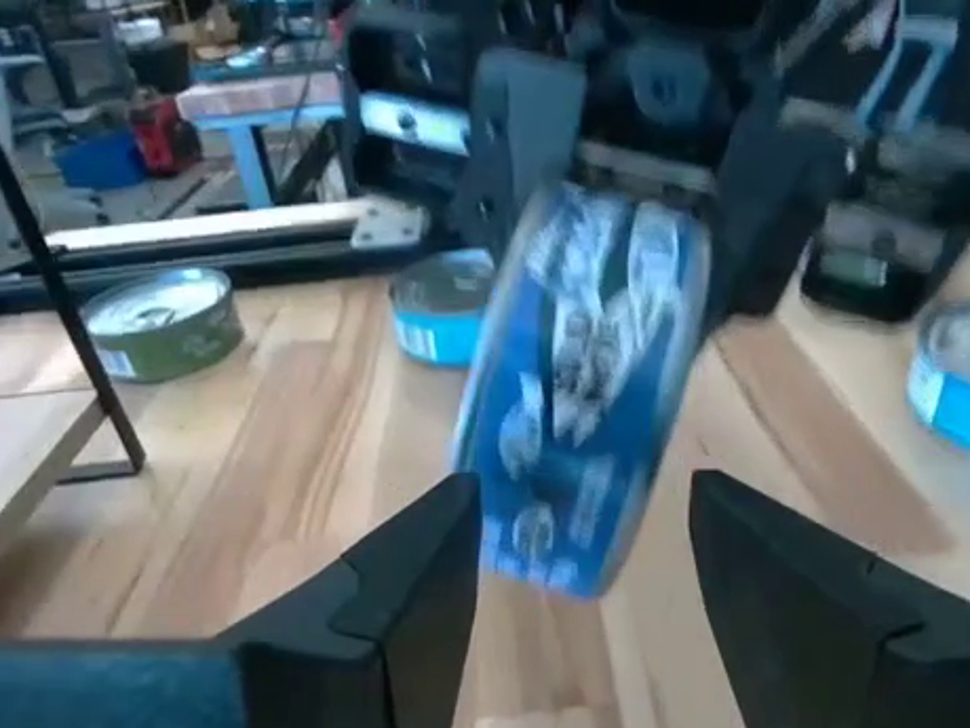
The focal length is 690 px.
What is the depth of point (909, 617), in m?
0.06
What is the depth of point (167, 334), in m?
0.38
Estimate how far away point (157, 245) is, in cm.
53.8
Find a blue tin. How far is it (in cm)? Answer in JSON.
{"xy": [591, 345], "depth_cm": 11.9}
